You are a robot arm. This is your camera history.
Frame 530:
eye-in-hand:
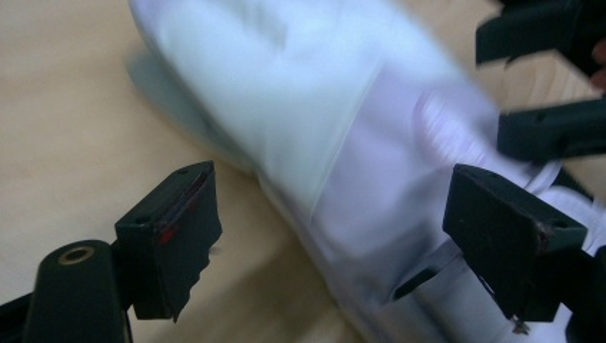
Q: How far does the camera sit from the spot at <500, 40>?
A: 15.1cm.
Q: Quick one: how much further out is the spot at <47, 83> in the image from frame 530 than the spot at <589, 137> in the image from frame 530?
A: 5.9cm.
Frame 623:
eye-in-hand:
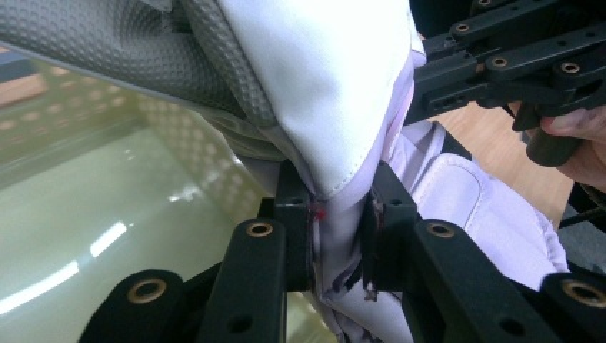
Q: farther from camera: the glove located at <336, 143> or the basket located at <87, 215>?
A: The basket.
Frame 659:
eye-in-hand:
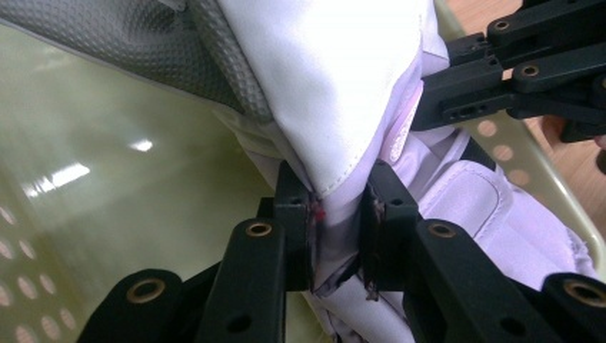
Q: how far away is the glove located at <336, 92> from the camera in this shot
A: 7.2cm.
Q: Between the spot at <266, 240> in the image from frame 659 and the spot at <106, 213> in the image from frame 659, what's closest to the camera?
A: The spot at <266, 240> in the image from frame 659.
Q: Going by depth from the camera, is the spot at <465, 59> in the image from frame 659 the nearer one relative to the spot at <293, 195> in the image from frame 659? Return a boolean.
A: False
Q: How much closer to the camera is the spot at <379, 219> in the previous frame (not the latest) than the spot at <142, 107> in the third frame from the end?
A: 8.7cm.
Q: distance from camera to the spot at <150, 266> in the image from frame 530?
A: 6.3cm.
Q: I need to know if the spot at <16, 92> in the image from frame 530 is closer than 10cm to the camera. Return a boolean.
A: False
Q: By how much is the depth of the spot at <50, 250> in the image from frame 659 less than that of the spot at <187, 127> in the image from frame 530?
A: 3.7cm.
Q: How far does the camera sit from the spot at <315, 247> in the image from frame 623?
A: 9.0cm.
